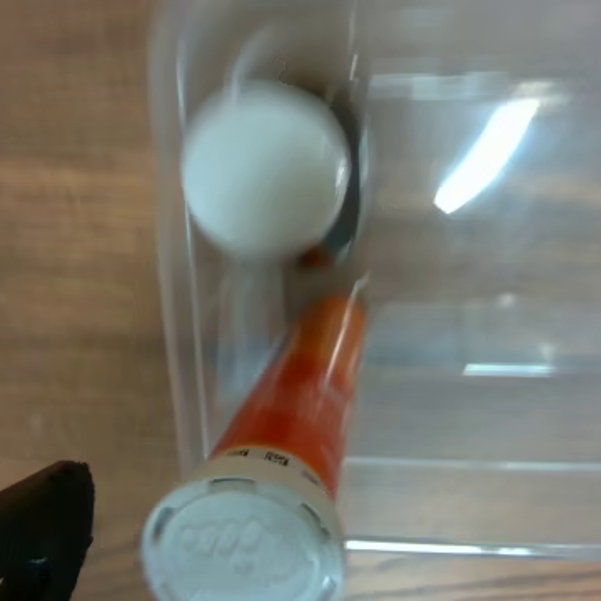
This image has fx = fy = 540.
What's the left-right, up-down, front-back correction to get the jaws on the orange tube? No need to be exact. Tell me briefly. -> You'd move 0.01 meters left, 0.00 meters up and 0.02 meters forward.
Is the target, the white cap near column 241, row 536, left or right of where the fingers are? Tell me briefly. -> Going by the photo, left.
